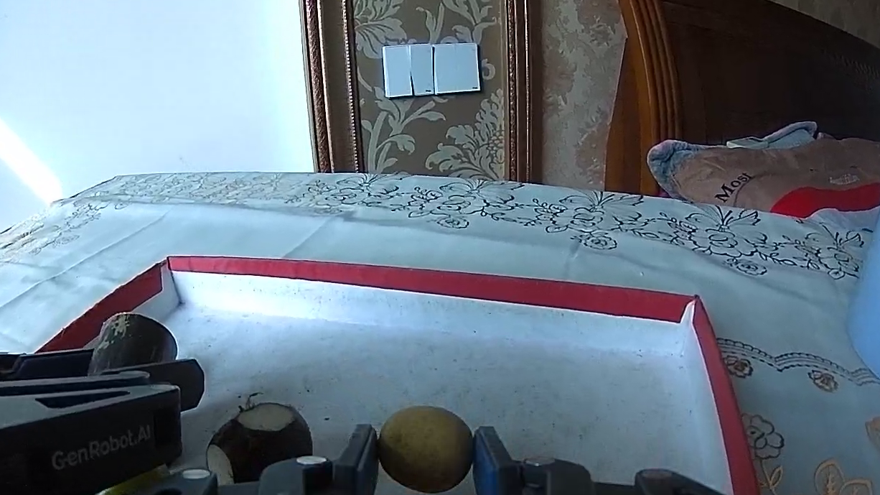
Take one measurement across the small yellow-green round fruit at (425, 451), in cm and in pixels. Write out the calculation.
True size ≈ 2.3 cm
Opposite edges: (425, 406), (425, 492)
Size in the image = 492 − 406 = 86 px
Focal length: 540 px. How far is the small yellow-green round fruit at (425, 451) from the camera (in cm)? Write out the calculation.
Depth = focal length × true size ÷ size in the image = 540 × 2.3 ÷ 86 = 14.4 cm
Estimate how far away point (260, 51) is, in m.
0.786
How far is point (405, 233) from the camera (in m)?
0.417
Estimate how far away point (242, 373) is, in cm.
26.6
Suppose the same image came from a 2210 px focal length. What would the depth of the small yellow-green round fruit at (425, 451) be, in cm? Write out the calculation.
Depth = focal length × true size ÷ size in the image = 2210 × 2.3 ÷ 86 = 59.1 cm
